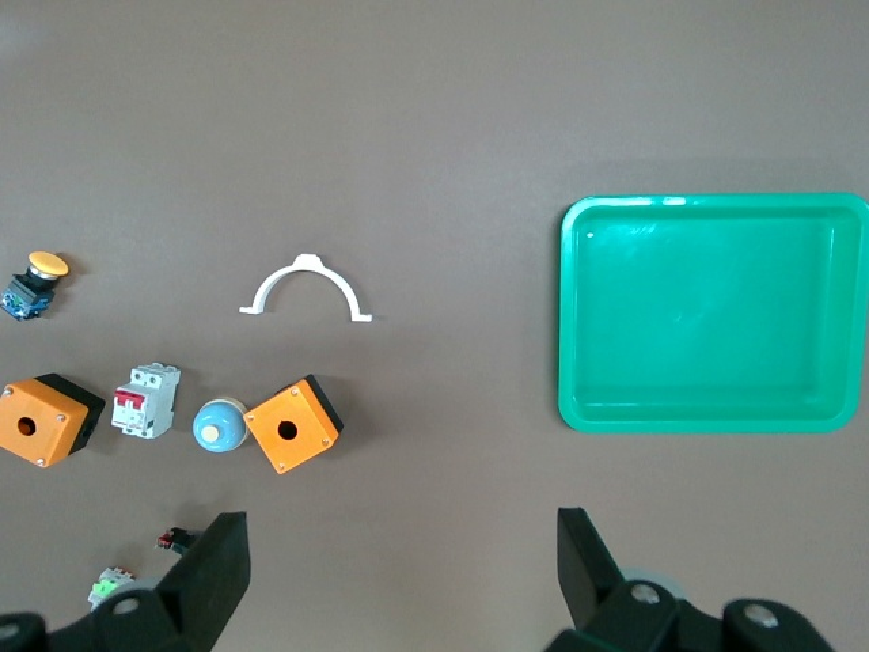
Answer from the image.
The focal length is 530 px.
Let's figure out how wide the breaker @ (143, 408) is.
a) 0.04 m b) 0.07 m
b)
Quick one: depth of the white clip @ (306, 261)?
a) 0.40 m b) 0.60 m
b)
